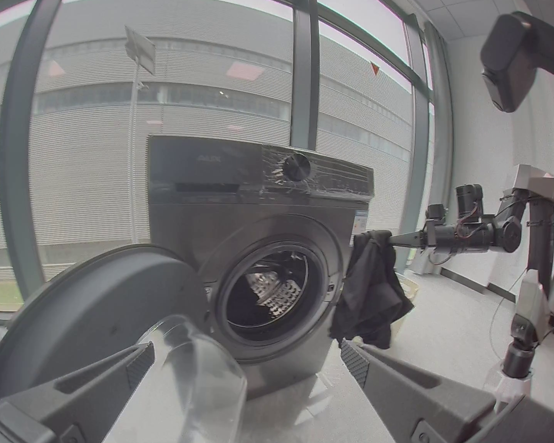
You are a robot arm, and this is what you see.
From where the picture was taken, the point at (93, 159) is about 0.665 meters away.
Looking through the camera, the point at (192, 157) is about 0.326 meters away.
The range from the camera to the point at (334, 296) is 0.619 meters.
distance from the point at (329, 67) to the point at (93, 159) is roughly 1.442 meters
